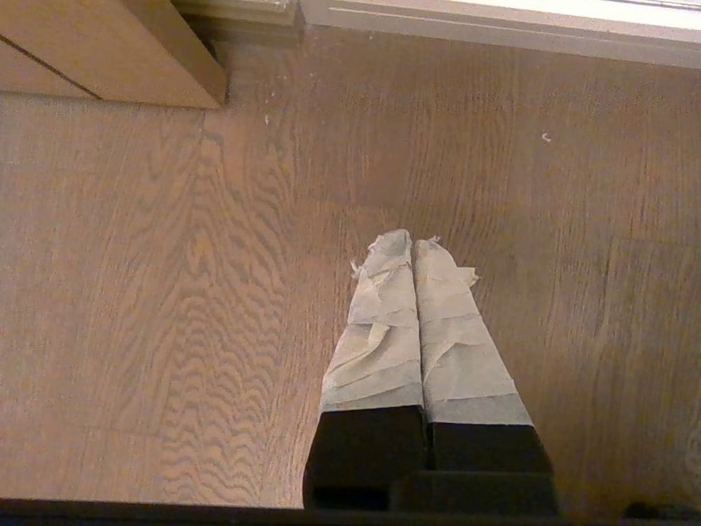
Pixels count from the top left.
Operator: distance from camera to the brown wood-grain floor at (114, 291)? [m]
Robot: 0.605 metres
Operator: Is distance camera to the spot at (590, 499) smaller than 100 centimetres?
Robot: yes
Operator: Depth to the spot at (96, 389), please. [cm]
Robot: 60.8 centimetres
